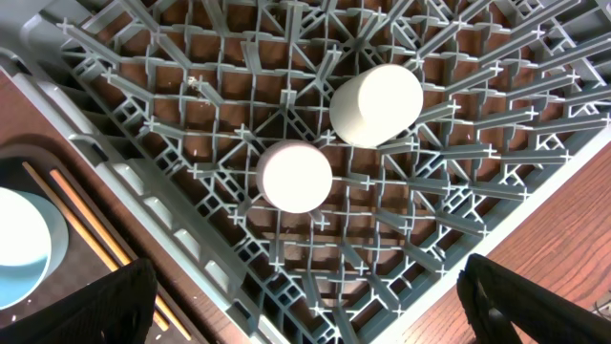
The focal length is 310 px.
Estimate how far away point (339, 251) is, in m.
0.359
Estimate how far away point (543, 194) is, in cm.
35.0
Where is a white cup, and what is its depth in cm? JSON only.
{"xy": [376, 101], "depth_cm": 25.7}
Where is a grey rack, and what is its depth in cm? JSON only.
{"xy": [541, 72], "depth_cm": 36.3}
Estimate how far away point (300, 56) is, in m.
0.345
